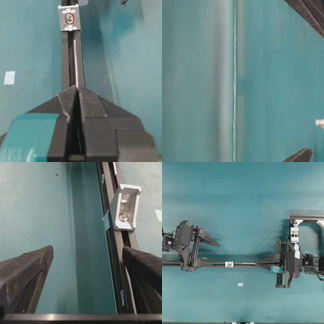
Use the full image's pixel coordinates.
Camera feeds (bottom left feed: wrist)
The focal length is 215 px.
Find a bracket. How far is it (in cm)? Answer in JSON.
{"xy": [125, 207], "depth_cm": 19.3}
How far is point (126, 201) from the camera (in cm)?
18.9
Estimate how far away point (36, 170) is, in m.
0.258
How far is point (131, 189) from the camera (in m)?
0.176
